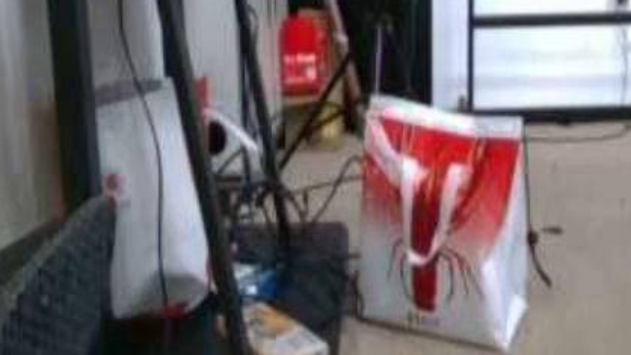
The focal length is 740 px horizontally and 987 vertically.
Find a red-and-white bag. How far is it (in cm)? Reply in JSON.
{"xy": [441, 218], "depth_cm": 127.1}
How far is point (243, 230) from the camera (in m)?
1.544
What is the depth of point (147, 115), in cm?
110.2
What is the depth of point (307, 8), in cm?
285.5
